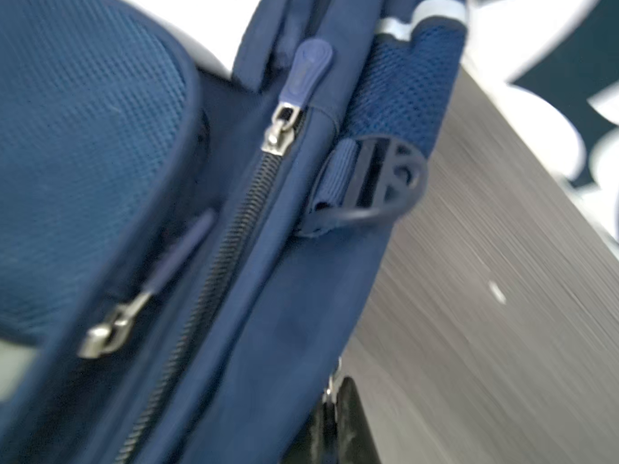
What's the depth to pixel (131, 216)?
Approximately 84mm.
What's the depth to pixel (116, 117)?
Approximately 92mm.
What's the depth to pixel (330, 41)?
Approximately 107mm.
What's the depth to pixel (161, 50)?
Approximately 95mm.
What's the depth to pixel (385, 83)?
Approximately 111mm.
What's the depth to pixel (412, 447)?
Approximately 178mm.
